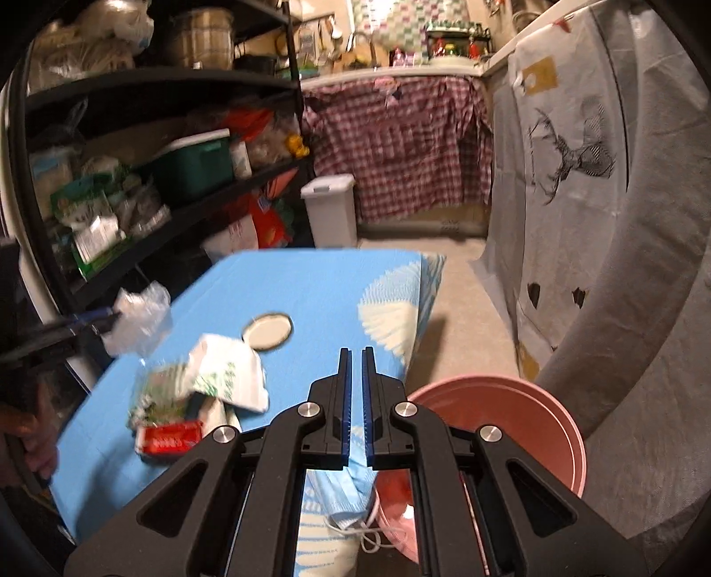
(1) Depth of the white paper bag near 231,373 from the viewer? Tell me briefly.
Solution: 267 mm.
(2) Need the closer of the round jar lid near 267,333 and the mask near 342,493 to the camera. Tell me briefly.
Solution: Should be the mask.
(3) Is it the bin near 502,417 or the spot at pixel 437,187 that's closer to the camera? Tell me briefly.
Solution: The bin near 502,417 sits closer.
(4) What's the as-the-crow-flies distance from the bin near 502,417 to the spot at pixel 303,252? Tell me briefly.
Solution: approx 494 mm
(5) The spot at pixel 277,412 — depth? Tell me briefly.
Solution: I'd say 265 mm.
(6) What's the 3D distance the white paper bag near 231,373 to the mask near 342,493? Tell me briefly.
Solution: The distance is about 170 mm.
